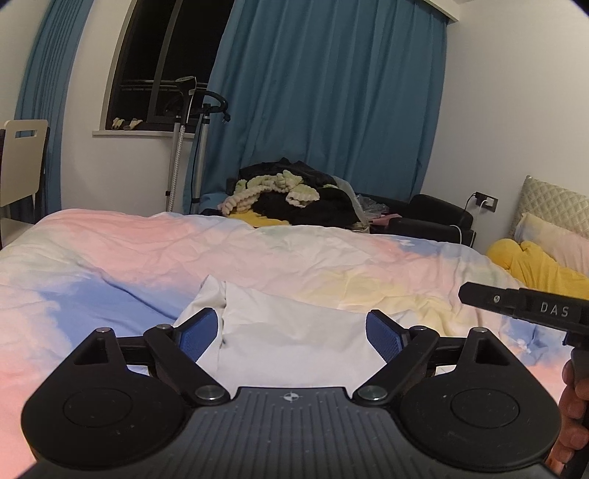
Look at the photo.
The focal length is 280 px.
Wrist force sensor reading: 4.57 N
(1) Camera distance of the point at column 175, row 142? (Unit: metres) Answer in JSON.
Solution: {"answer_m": 1.28}
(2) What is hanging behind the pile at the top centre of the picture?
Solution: A blue curtain
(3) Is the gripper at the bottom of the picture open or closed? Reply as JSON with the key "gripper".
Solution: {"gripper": "open"}
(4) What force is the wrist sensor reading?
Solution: The wrist force sensor reads 4.57 N.
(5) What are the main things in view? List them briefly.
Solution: Bed, white cloth, pile of clothes, curtains, window, chair, pillow, gripper, hand
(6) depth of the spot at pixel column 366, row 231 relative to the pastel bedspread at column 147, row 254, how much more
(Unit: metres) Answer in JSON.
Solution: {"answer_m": 1.00}
